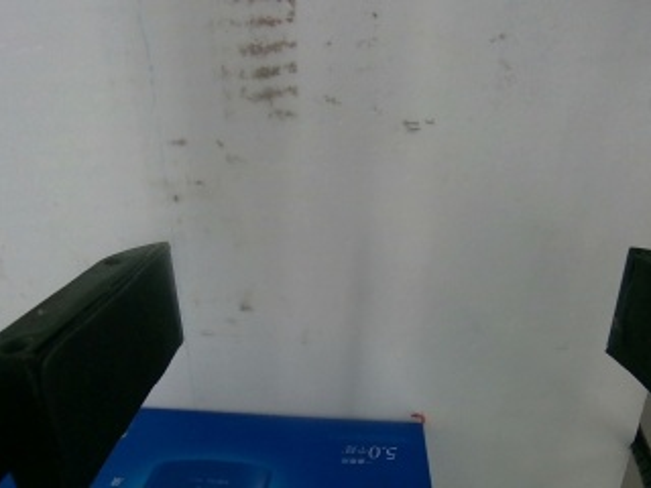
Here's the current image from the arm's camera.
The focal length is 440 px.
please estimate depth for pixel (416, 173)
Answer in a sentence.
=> It's roughly 23.7 cm from the lens.
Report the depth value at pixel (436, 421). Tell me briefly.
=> 28.9 cm.
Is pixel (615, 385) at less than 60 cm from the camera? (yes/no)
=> yes
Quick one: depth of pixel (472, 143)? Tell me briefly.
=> Roughly 22.9 cm.
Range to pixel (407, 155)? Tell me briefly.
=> Maybe 23.4 cm.
